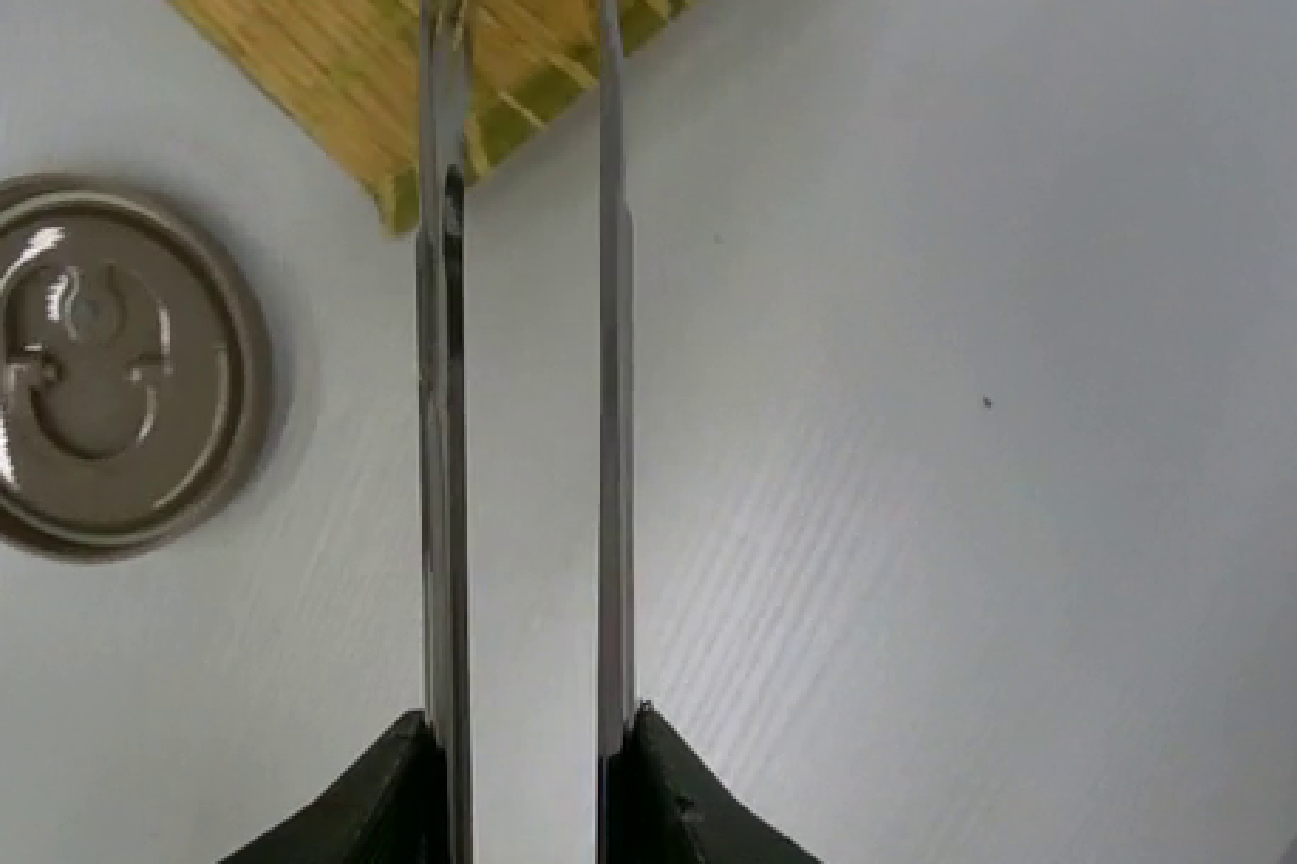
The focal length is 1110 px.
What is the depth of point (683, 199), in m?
0.323
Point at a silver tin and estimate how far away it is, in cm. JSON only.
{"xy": [80, 338], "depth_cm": 34.5}
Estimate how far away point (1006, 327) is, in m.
0.321
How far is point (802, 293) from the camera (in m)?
0.325
